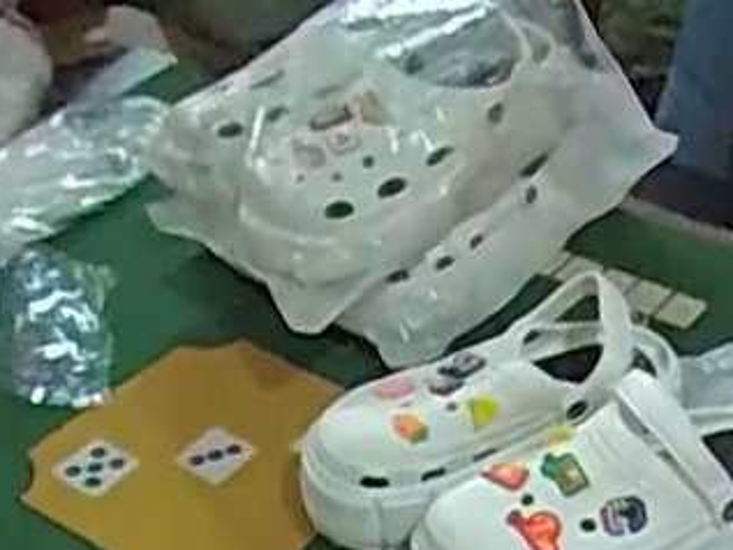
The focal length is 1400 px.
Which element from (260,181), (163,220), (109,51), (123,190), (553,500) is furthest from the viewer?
(109,51)

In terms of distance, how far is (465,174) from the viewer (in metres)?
0.956

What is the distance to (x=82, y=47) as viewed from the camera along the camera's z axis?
1437 mm

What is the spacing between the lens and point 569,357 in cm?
90.3

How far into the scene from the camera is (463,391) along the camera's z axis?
832mm

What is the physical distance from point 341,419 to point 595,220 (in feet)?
1.150

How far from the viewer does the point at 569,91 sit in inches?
40.29

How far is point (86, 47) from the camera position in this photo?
1.408 m

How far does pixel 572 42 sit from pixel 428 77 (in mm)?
140

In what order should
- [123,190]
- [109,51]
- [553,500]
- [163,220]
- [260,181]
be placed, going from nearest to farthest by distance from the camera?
1. [553,500]
2. [260,181]
3. [163,220]
4. [123,190]
5. [109,51]

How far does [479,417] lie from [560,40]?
0.335 metres

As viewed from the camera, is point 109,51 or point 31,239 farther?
point 109,51

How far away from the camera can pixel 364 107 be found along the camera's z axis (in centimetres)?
95.3

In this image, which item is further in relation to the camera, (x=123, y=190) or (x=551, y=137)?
(x=123, y=190)

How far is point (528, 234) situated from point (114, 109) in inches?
15.96

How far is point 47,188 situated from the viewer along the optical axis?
1134mm

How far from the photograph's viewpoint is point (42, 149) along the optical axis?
1193mm

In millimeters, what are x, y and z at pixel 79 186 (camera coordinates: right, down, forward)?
(-228, -70, 1138)

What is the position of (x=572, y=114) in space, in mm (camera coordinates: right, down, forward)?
(152, -118, 1035)

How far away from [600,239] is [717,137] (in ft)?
4.369

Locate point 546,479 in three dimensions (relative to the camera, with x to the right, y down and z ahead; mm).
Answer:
(102, 115, 779)

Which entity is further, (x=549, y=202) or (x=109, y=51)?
(x=109, y=51)

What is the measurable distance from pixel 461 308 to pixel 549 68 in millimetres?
182
